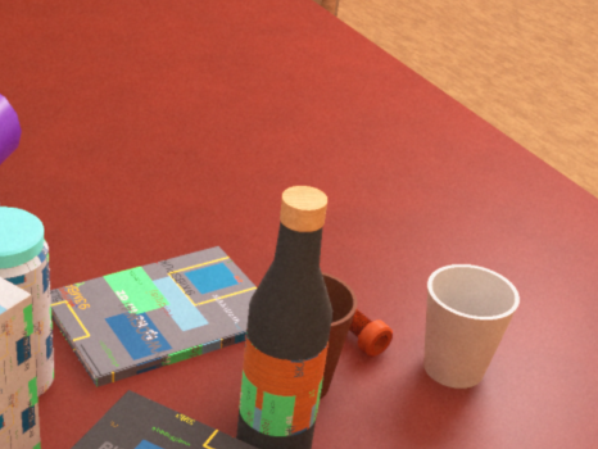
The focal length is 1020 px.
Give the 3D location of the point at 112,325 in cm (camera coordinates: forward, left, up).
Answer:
(88.7, 16.4, -8.9)

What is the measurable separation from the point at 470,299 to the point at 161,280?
283 mm

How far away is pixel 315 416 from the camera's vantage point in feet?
2.524

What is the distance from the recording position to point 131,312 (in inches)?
35.61

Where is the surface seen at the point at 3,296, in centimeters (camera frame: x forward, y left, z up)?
(67.0, 19.8, -4.8)

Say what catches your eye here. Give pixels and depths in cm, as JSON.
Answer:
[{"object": "book", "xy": [154, 314], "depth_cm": 90.5}, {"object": "cup", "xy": [461, 335], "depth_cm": 84.3}]

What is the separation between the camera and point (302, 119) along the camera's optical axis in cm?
127.3

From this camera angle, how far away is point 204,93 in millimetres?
1310

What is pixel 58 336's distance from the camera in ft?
2.898

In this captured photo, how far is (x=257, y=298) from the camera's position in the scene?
0.714 m

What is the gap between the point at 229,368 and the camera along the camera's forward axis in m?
0.873

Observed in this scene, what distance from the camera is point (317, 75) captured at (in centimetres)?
138.7
